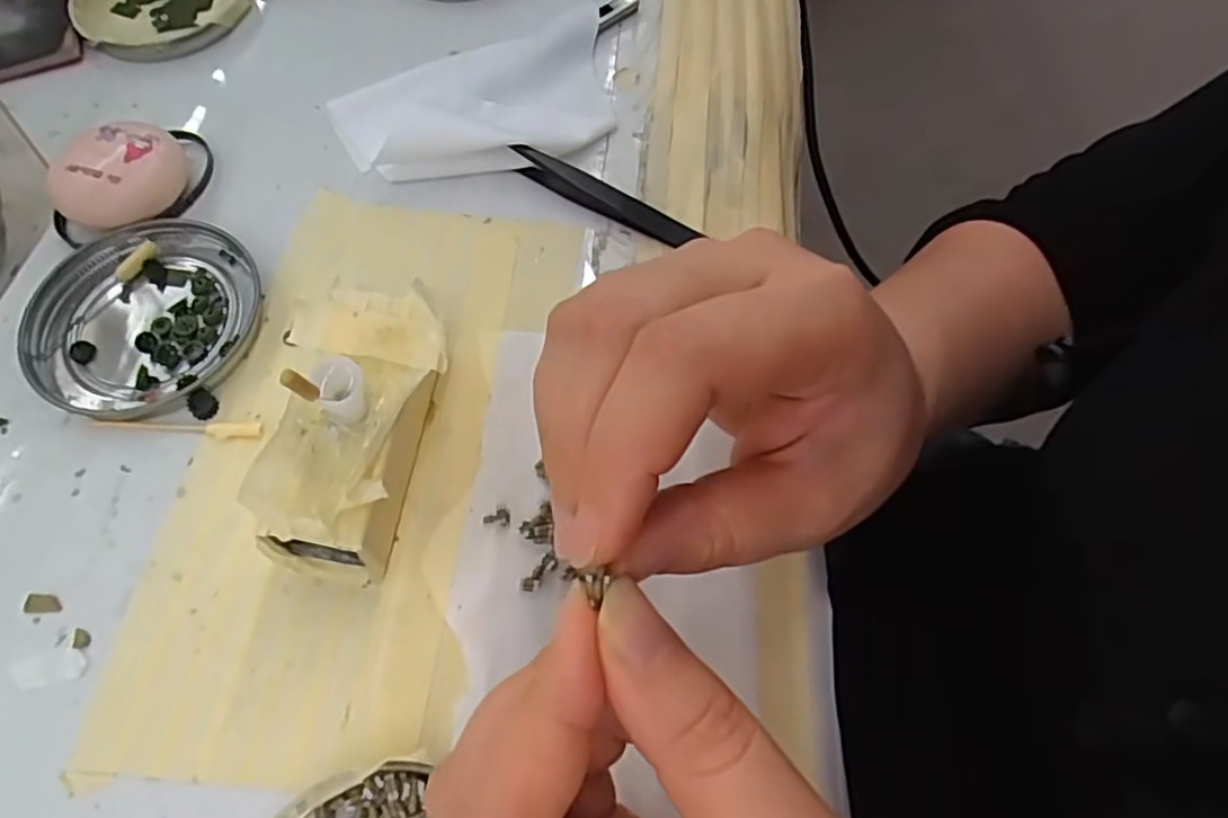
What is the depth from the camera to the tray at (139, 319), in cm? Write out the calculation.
Edge pixels: (21, 317), (261, 316)
Actual size across the view: about 8.6 cm
Apparent size = sqrt((261 - 21)^2 + (317 - 316)^2) = 240 px
Focal length: about 730 px
Distance = focal length * actual size / apparent size = 730 * 8.6 / 240 = 26.2 cm
